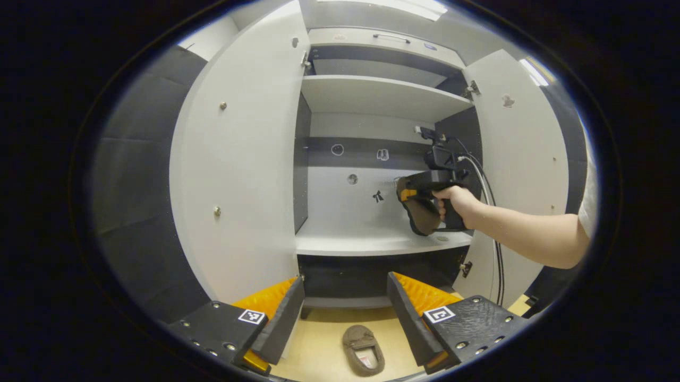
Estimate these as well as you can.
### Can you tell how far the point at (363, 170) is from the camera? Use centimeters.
61.7

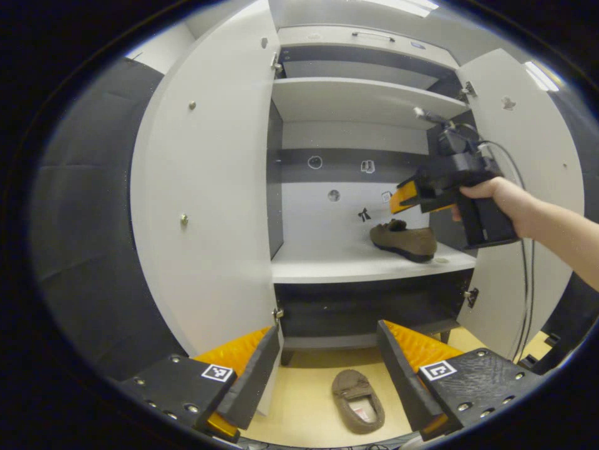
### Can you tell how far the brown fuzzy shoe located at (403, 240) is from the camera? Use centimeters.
40.2

